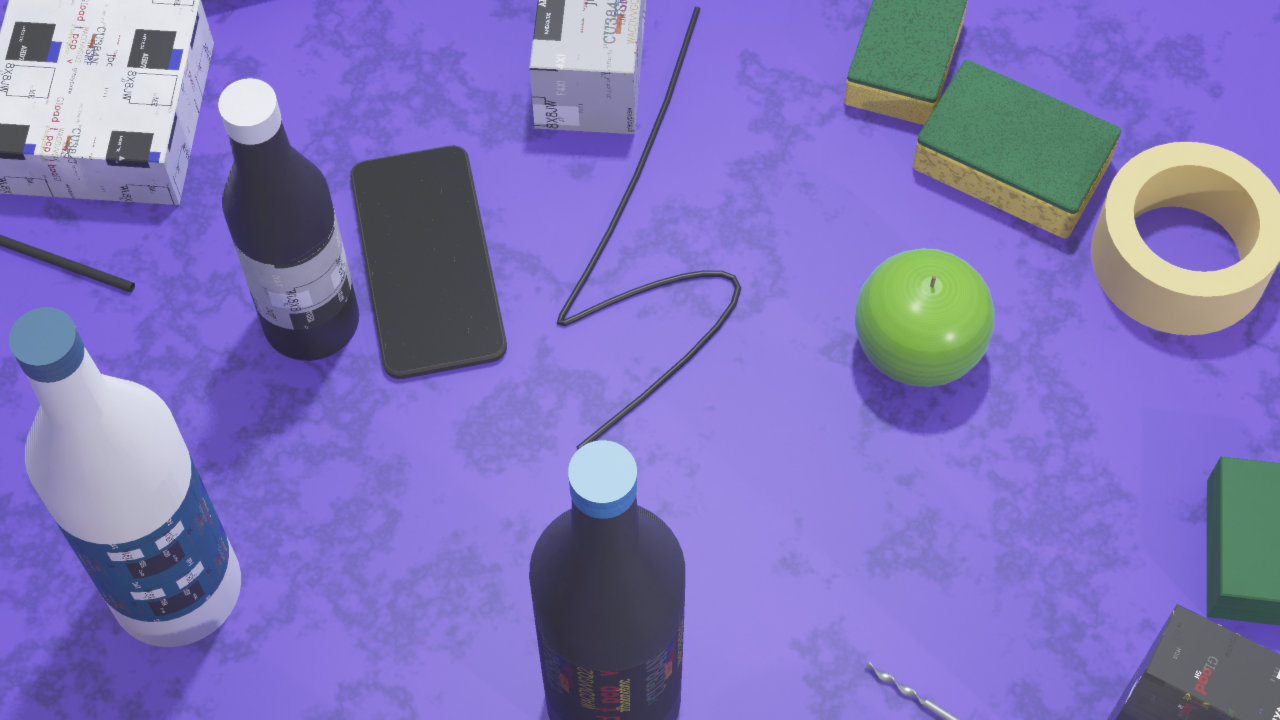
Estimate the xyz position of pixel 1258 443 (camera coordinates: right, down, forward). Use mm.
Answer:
(369, 50, 1257)

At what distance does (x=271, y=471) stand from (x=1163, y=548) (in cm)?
52.6

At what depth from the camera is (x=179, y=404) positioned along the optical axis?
1.273m

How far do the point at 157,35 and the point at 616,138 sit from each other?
29.9 cm

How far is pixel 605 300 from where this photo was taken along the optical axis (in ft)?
4.269

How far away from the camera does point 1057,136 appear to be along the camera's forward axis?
131.8cm

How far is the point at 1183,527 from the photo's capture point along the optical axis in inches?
48.50

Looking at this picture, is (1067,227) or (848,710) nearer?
(848,710)

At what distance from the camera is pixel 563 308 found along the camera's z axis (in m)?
1.298

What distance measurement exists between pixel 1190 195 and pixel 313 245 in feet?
1.798

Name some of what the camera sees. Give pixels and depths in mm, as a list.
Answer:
- bottle (608, 598): 983 mm
- phone (427, 262): 1309 mm

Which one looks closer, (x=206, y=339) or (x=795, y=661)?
(x=795, y=661)

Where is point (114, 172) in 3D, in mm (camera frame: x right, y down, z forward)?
(-326, -116, 1309)

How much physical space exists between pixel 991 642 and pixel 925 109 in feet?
1.161

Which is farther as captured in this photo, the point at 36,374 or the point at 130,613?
the point at 130,613

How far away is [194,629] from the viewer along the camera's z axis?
1.188 metres

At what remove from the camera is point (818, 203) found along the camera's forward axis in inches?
52.65

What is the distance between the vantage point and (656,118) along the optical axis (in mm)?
1365
